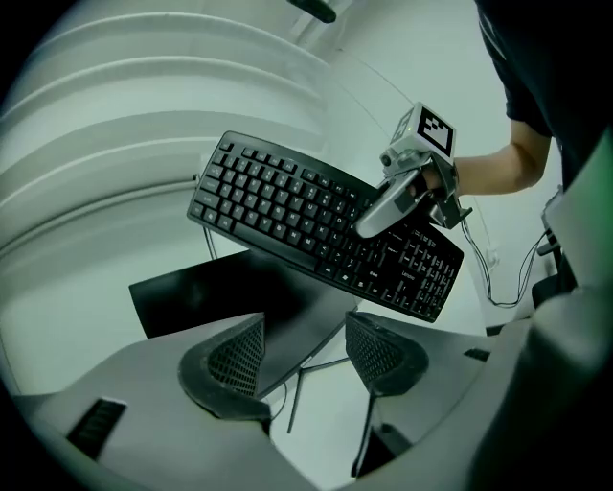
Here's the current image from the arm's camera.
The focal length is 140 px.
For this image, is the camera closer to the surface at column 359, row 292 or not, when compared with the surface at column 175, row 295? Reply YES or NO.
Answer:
YES
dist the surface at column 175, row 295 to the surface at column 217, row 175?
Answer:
roughly 24.6 cm
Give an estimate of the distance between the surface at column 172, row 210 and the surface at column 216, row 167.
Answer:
roughly 64.9 cm
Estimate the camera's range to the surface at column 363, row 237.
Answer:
roughly 16.0 cm
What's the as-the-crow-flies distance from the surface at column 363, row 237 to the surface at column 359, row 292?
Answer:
roughly 7.4 cm
